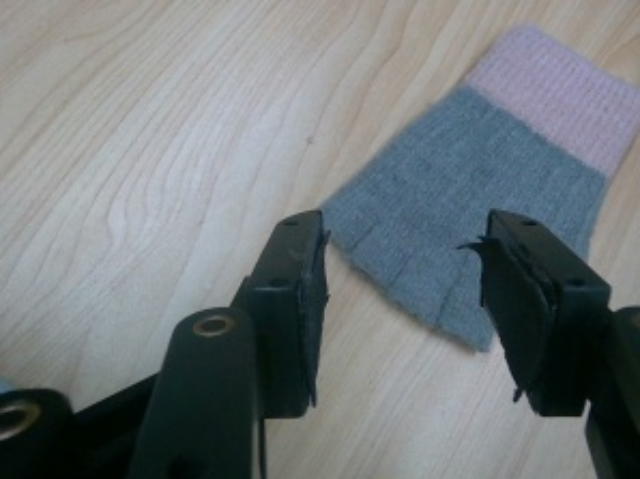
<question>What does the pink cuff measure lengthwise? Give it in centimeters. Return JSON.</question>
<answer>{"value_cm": 8.4}</answer>
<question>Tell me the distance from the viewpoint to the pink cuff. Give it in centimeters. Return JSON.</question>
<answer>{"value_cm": 23.4}</answer>
